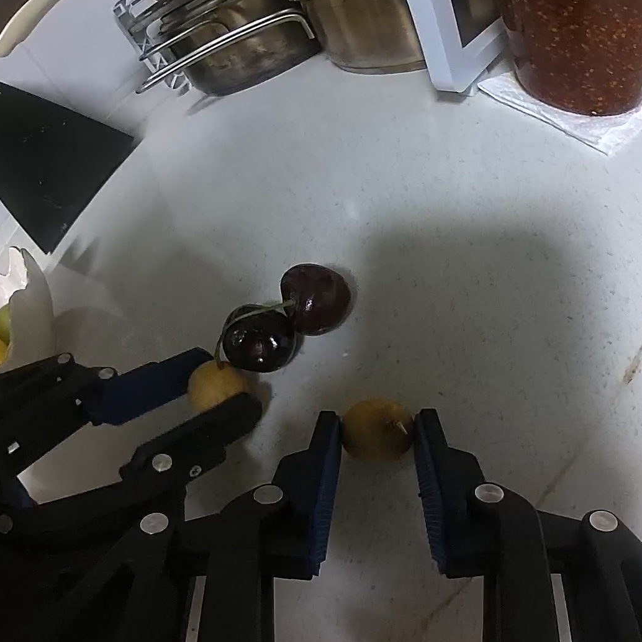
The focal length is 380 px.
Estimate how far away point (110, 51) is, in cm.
30.9
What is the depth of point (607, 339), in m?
0.120
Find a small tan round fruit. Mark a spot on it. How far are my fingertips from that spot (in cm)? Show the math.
Where the fingertips would meet: pixel (379, 425), depth ≈ 12.9 cm
Small tan round fruit: pixel (375, 424), depth ≈ 11.3 cm
Forward = object depth - fingertip depth = 11.3 - 12.9 = -1.6 cm
Right of the fingertips ≈ -0.1 cm
Down from the fingertips ≈ -0.5 cm
Straight-line distance = √(forward² + right² + down²) = √((-1.6)² + (-0.1)² + (-0.5)²) = 1.7 cm
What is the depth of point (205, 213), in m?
0.226
